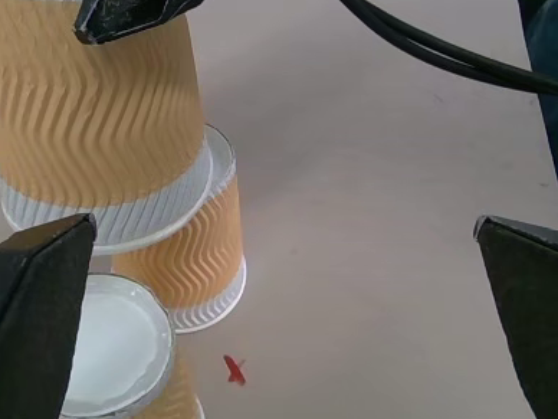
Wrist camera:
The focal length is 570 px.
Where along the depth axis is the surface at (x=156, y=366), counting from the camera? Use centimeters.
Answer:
17.3cm.
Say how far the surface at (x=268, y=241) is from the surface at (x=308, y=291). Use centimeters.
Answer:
3.9cm.
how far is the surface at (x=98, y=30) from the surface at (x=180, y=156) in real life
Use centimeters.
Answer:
6.4cm.
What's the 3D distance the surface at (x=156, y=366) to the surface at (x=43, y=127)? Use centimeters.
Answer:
7.9cm.
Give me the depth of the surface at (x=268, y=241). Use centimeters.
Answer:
32.1cm.
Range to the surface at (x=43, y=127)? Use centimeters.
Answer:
14.8cm.
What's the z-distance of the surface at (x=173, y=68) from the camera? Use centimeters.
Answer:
15.7cm.
